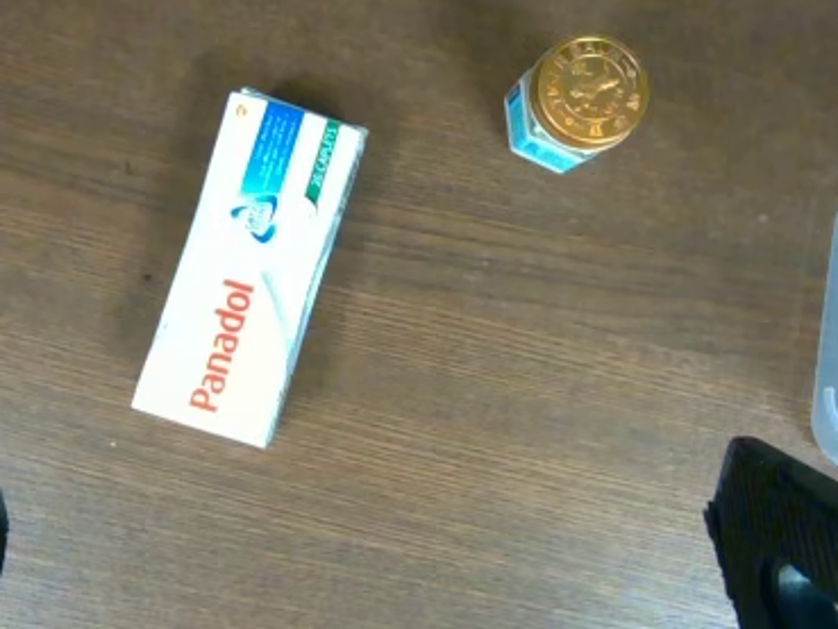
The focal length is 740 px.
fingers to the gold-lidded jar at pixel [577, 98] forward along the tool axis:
175 millimeters
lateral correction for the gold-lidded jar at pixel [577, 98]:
73 millimeters right
